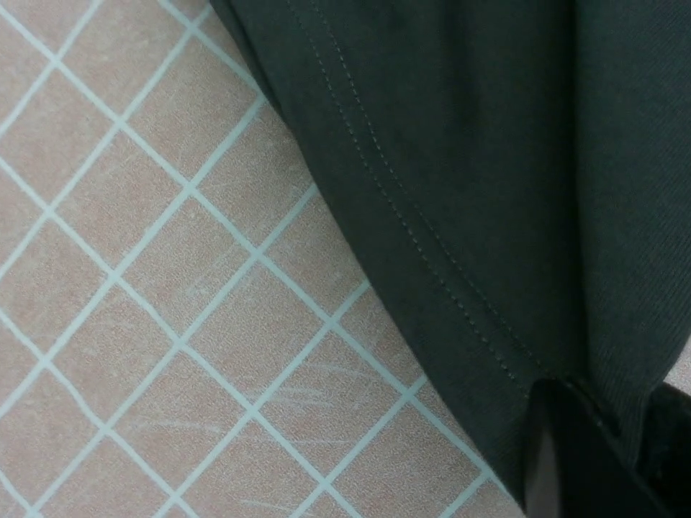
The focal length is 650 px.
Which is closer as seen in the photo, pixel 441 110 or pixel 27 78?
pixel 441 110

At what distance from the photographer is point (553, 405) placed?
0.349ft

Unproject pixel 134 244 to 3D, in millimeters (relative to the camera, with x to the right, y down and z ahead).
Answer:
(-85, -6, 262)

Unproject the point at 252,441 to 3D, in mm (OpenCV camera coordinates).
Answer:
(-36, 71, 252)

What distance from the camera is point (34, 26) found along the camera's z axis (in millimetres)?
270

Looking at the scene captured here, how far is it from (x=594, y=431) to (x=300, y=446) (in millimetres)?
170

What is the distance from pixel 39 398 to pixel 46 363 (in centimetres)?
1.5

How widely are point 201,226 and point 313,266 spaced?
0.159 feet

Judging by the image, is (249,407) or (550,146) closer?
(550,146)

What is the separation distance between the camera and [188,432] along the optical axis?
25.7 centimetres

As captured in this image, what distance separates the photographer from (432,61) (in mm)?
234

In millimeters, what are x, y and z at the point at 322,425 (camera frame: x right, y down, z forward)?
(-9, 63, 246)

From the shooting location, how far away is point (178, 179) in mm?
258

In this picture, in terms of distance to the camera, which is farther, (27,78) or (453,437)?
(27,78)

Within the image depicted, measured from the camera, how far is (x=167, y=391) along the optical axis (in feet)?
0.85

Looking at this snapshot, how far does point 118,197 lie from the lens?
10.36 inches

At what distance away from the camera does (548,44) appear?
0.22 metres

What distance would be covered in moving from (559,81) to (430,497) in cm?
15.4

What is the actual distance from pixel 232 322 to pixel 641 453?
18.2 centimetres

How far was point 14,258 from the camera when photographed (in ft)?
0.90

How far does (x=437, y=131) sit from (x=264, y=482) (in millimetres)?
148
